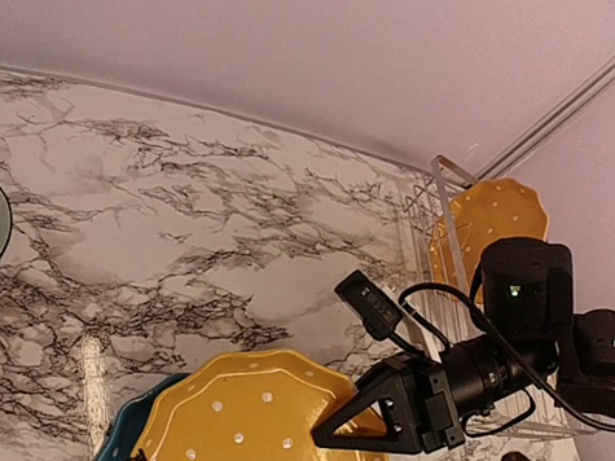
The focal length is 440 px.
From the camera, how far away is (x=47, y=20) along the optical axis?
0.411 metres

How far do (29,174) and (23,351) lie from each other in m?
0.180

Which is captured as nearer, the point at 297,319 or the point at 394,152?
the point at 297,319

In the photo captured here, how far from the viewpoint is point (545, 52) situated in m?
0.641

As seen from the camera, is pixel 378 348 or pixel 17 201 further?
pixel 378 348

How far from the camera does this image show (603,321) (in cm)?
28.5

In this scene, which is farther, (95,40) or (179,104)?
(179,104)

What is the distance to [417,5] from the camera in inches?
20.87

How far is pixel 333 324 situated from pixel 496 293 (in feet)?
0.760

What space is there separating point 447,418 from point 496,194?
0.412m

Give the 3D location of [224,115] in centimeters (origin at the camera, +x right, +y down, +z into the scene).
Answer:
(-11.5, -15.9, 58.6)

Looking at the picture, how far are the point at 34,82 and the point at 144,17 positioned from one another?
15.2 centimetres

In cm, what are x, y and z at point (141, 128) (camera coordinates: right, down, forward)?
(-19.7, -12.2, 48.7)

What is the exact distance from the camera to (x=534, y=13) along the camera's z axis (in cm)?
56.6

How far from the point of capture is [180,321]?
0.381 metres

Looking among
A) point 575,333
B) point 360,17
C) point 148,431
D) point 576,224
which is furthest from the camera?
point 576,224

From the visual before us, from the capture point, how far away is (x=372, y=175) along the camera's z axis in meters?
0.713

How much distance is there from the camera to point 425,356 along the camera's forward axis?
304mm

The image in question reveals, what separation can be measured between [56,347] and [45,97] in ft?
0.973

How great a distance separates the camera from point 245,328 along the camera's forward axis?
41.6 cm

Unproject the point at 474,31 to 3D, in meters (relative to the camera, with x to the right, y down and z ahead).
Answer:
(0.250, -0.305, 0.586)

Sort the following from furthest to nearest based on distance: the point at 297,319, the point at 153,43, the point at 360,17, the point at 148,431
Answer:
the point at 360,17
the point at 153,43
the point at 297,319
the point at 148,431

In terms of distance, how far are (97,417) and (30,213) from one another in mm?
197
